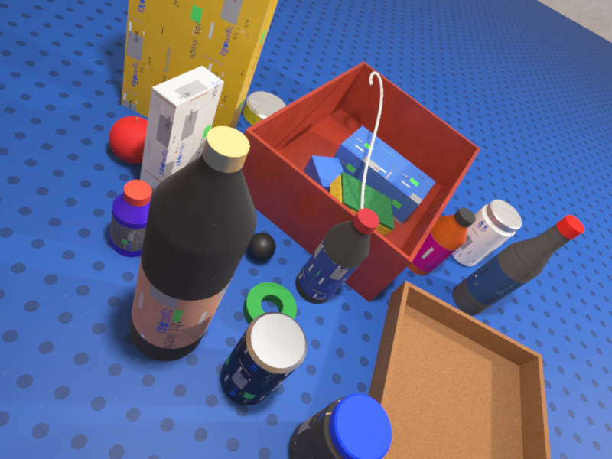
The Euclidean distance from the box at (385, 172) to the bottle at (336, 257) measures 0.290 metres.
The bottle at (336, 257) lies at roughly 0.534 metres from the camera.
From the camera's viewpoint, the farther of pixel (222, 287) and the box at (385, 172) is the box at (385, 172).
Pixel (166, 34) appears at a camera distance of 0.598 metres.
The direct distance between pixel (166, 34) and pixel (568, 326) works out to 0.872 metres.
